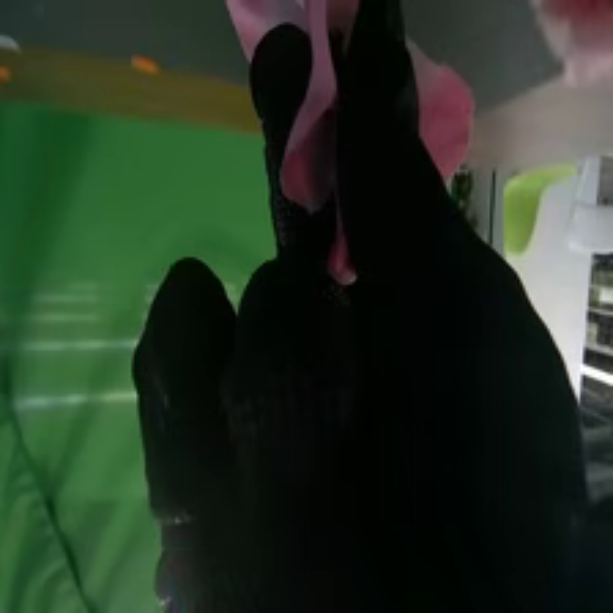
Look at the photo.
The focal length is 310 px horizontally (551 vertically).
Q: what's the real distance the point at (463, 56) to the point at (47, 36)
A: 11.4 in.
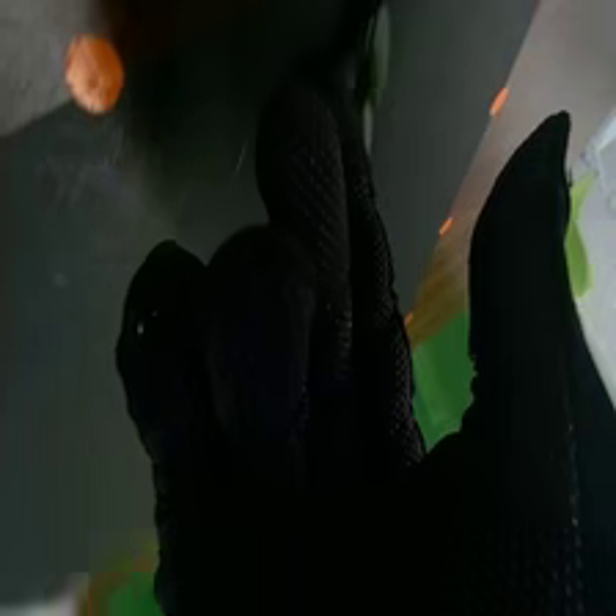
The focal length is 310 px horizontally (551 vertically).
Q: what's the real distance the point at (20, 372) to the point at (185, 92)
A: 4.1 in.
